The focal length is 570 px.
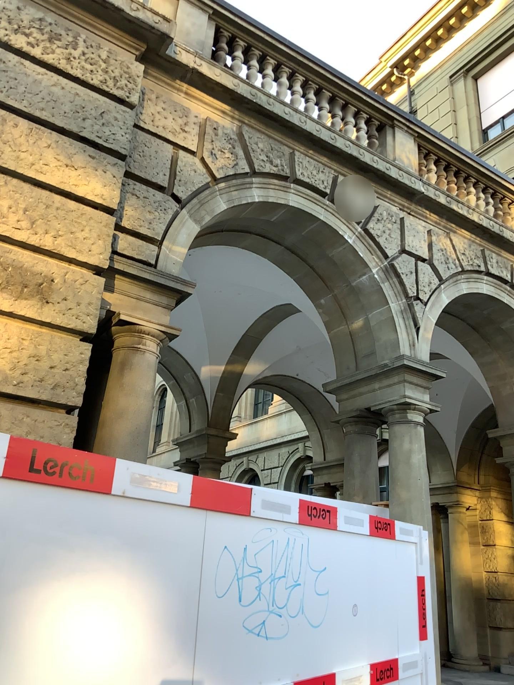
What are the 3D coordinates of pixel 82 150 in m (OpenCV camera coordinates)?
(-1.30, -1.39, 4.28)

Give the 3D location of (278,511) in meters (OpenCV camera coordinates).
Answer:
(0.13, 1.04, 3.36)

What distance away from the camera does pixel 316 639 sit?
3.49 meters

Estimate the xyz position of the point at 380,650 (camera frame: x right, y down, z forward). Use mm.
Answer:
(913, 2316, 4184)

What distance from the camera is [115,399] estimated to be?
4.18 meters

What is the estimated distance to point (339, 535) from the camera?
391cm

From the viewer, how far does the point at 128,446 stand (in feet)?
13.4

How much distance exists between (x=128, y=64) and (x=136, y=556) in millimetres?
4016

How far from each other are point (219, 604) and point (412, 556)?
262 centimetres

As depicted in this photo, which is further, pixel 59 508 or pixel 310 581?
pixel 310 581

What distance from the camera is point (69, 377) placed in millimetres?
3697

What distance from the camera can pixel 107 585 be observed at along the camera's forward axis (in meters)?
2.28

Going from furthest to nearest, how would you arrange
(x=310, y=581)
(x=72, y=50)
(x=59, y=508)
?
(x=72, y=50), (x=310, y=581), (x=59, y=508)

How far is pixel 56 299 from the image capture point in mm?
3783

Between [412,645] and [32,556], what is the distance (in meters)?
3.88

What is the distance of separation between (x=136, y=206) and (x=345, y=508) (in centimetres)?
281

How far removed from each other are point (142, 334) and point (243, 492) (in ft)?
5.72

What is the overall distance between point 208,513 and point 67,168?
2.71 meters

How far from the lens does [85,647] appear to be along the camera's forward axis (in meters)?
2.15

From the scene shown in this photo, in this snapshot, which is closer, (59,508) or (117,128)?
(59,508)

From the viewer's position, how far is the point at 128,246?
437 centimetres

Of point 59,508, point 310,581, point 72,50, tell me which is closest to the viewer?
point 59,508
